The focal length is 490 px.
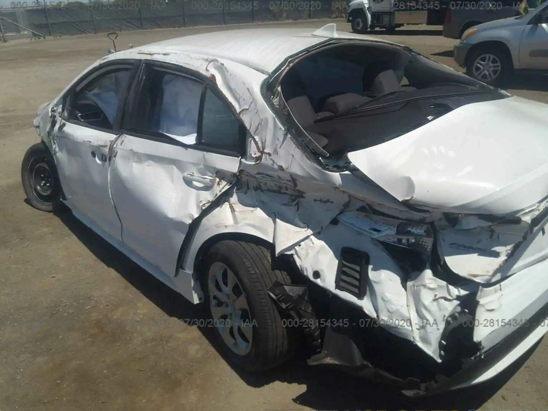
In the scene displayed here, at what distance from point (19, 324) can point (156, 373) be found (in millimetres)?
1150

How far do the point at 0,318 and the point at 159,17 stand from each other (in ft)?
108

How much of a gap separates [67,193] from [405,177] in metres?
3.12

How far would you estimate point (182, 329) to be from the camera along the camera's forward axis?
313cm

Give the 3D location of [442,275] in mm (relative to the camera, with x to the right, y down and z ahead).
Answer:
(680, 282, 1980)

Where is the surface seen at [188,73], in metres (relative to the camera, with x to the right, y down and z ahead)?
(-0.50, -0.78, 2.89)

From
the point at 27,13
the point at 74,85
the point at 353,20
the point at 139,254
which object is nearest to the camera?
the point at 139,254

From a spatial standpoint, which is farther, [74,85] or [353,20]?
[353,20]

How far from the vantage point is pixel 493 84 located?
905 cm

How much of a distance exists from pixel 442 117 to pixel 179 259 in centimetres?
164

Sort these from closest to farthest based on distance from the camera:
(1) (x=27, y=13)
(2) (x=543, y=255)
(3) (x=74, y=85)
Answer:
(2) (x=543, y=255)
(3) (x=74, y=85)
(1) (x=27, y=13)

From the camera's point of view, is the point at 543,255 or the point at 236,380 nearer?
the point at 543,255

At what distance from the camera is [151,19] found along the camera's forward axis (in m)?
32.8

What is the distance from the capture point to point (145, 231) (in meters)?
3.09

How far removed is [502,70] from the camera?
8.69m

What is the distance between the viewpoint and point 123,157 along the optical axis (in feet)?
10.4

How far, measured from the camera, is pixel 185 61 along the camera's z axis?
2.92 metres

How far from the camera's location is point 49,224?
465cm

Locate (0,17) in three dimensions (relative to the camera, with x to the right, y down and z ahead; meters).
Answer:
(-17.12, -11.77, 30.45)

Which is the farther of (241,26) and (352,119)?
(241,26)

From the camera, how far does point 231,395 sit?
2615 mm

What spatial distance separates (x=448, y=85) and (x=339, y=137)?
1.22 metres

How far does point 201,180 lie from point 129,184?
645mm
